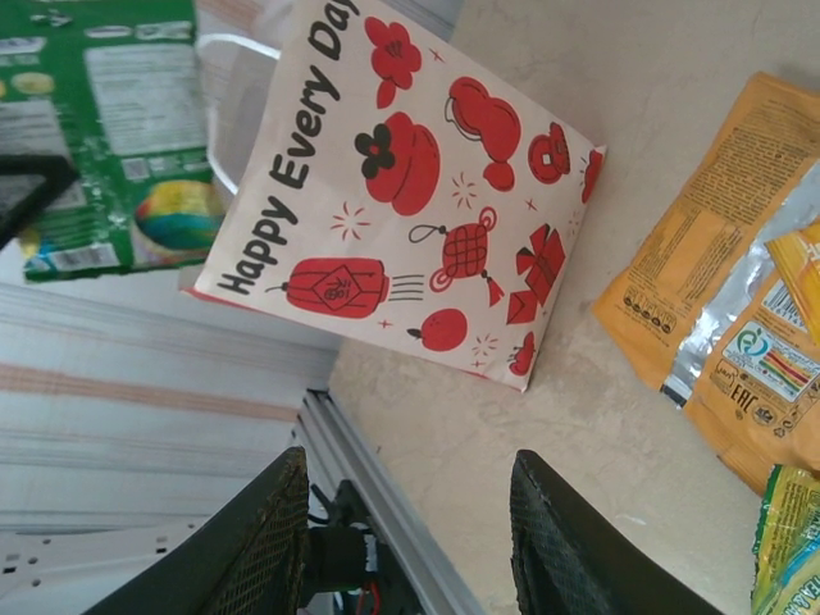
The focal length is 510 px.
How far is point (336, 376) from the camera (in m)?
0.730
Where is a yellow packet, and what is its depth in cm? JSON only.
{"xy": [796, 250], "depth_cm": 23.3}
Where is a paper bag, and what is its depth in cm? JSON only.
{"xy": [405, 217], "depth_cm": 28.8}
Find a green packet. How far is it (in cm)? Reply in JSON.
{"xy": [100, 92], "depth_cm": 27.9}
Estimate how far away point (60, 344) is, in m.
0.644
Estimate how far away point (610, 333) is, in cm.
33.5
